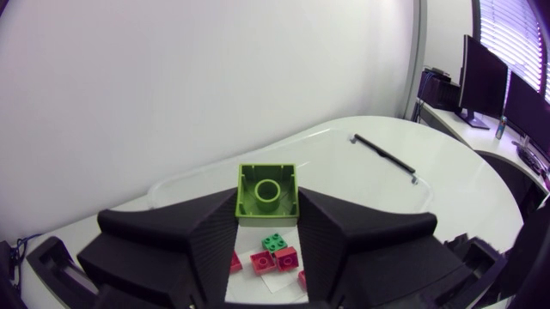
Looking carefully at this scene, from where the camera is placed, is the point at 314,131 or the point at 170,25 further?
the point at 314,131

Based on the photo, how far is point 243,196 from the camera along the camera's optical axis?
10.6cm

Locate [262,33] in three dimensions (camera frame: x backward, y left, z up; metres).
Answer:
(-0.430, 0.011, 0.265)

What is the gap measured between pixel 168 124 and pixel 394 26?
1248 millimetres

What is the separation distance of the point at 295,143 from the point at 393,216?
21.3cm

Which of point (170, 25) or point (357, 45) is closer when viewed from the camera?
point (170, 25)

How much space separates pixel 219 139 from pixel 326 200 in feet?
1.44

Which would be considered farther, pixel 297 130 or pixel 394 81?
pixel 394 81

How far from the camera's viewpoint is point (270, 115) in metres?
0.56

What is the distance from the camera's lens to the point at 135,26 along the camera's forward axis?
0.838 ft

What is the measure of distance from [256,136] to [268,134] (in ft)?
0.14

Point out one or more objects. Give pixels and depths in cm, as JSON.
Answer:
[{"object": "container", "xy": [361, 163], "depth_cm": 25.1}, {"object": "lime brick", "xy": [267, 193], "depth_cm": 10.9}]

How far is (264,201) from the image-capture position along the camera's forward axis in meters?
0.10

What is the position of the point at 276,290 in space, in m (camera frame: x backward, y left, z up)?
(-0.228, -0.014, -0.226)

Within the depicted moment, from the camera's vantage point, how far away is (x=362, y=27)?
2.138 feet

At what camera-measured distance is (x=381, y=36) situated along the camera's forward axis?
772mm

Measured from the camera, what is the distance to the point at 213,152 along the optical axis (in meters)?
0.49

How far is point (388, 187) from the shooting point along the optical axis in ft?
0.71
